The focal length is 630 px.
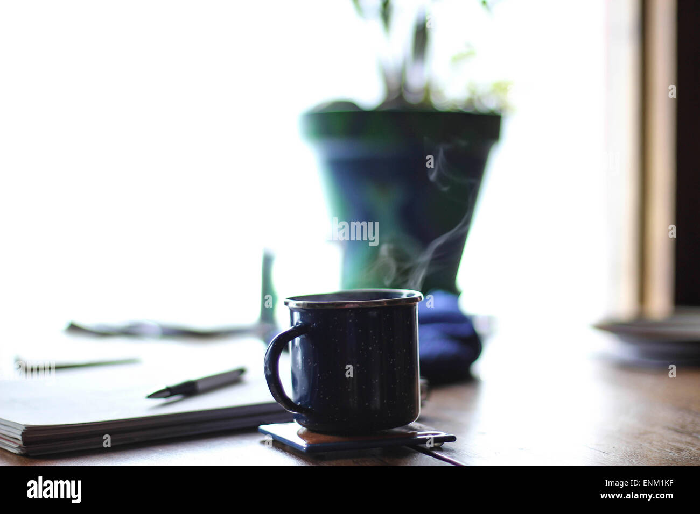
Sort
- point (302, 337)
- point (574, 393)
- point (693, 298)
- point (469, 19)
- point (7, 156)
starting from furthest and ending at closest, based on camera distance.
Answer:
point (693, 298) → point (7, 156) → point (469, 19) → point (574, 393) → point (302, 337)

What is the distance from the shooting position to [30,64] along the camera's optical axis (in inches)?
65.1

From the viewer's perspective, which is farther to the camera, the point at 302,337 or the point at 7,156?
the point at 7,156

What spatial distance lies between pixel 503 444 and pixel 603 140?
216cm

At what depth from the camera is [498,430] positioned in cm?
51

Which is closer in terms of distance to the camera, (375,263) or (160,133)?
(375,263)

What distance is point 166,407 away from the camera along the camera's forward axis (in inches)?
20.2

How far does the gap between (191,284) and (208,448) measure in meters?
1.42

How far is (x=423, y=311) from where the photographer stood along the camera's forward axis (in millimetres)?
761

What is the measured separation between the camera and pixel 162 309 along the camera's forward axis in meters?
1.83

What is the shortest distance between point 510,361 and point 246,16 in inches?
53.5

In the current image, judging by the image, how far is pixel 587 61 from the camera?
236 cm

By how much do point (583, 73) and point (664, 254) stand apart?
724 mm

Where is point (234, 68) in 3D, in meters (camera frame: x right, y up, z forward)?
(-0.33, 0.54, 1.81)

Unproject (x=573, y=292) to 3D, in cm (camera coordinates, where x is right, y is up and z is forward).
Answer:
(86, -14, 245)

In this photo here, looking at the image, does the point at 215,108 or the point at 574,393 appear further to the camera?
the point at 215,108

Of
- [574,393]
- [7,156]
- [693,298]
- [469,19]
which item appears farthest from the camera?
[693,298]

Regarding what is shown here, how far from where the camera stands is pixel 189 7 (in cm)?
178

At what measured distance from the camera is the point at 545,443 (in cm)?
47

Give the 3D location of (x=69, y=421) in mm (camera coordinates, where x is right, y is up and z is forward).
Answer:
(-203, -119, 459)

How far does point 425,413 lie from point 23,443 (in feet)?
1.08

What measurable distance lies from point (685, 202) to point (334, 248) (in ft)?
5.37

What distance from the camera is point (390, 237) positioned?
76cm
